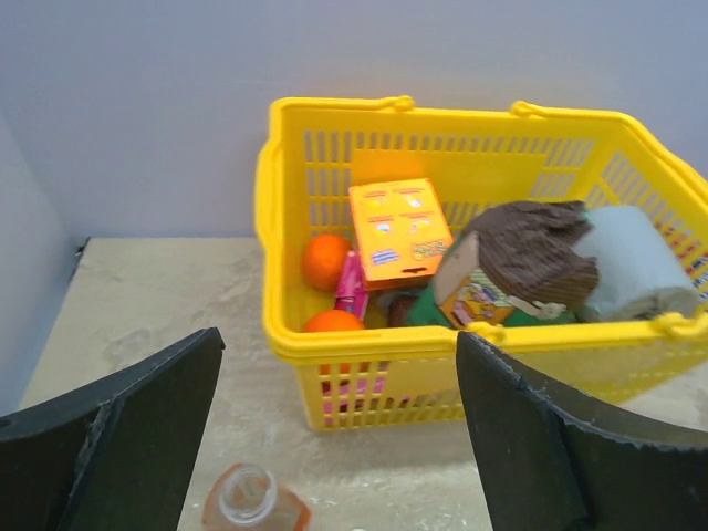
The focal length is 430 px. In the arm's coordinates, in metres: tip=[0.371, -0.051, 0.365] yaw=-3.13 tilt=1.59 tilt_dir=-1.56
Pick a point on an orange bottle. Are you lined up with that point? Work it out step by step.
Orange bottle: at (247, 500)
Spot straight below the gripper: below the picture
Gap right in the picture ≈ -0.042 m
Gap up in the picture ≈ -0.016 m, ignoring height (the point only appears above the landing spot because of the viewpoint)
Picture right, in the arm's axes = (cos(yaw), sin(yaw)) = (cos(-3.13), sin(-3.13)) = (-1.000, -0.012)
Picture up, in the arm's axes = (-sin(yaw), cos(yaw)) = (0.012, -1.000)
Move = gap right · picture right + gap up · picture up = -0.042 · (-1.000, -0.012) + (-0.016) · (0.012, -1.000) = (0.042, 0.017) m
Target = tip + move = (0.371, -0.051) + (0.042, 0.017) = (0.413, -0.034) m
Length of the move = √(0.042² + 0.017²) = 0.045 m
Lined up (within 0.02 m)? 0.045 ≥ 0.02, so no
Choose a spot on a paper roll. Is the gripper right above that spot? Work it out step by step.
Paper roll: at (645, 284)
Spot straight below the gripper: below the picture
Gap right in the picture ≈ 0.287 m
Gap up in the picture ≈ 0.174 m
Picture right, in the arm's axes = (cos(yaw), sin(yaw)) = (cos(-3.13), sin(-3.13)) = (-1.000, -0.012)
Picture up, in the arm's axes = (-sin(yaw), cos(yaw)) = (0.012, -1.000)
Move = gap right · picture right + gap up · picture up = 0.287 · (-1.000, -0.012) + 0.174 · (0.012, -1.000) = (-0.285, -0.177) m
Target = tip + move = (0.371, -0.051) + (-0.285, -0.177) = (0.086, -0.228) m
Length of the move = √((-0.285)² + (-0.177)²) = 0.335 m
Lined up (within 0.02 m)? 0.335 ≥ 0.02, so no
